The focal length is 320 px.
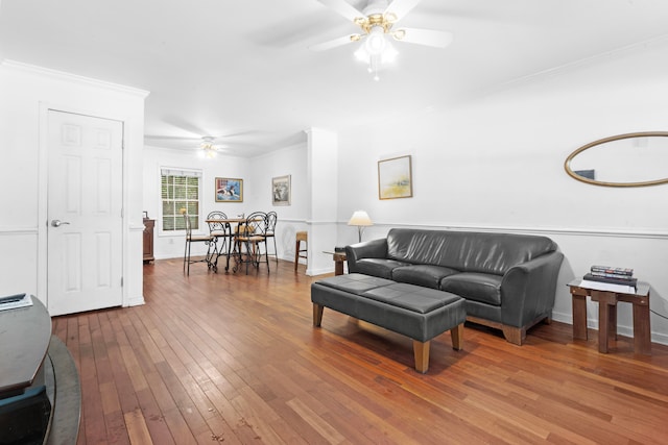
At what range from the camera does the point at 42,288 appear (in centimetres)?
318

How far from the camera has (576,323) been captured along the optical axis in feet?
9.05

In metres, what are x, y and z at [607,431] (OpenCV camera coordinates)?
(1.35, 1.04, 1.60)

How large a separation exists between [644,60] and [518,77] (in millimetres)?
978

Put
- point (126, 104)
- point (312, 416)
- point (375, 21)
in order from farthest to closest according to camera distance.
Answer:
point (126, 104), point (375, 21), point (312, 416)

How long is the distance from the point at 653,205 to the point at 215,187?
7638mm

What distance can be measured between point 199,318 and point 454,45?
137 inches

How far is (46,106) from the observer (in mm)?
3197

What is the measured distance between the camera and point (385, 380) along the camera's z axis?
2.08m

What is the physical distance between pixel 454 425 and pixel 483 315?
1.43 metres

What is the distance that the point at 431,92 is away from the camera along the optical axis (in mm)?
3844

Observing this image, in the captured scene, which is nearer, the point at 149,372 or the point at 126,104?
the point at 149,372

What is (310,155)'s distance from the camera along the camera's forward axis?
18.1 feet

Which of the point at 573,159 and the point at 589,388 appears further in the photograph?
the point at 573,159

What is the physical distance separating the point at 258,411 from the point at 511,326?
211 cm

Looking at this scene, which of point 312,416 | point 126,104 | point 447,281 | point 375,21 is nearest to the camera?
point 312,416

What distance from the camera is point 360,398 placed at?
1.88m

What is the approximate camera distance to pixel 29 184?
3.13 meters

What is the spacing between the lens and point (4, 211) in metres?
3.03

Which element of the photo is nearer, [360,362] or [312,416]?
[312,416]

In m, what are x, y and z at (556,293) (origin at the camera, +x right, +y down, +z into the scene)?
(2.23, 0.71, 3.25)

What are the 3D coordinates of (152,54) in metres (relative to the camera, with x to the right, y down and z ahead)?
(-1.63, -1.51, 2.91)

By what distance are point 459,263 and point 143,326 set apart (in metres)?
3.28
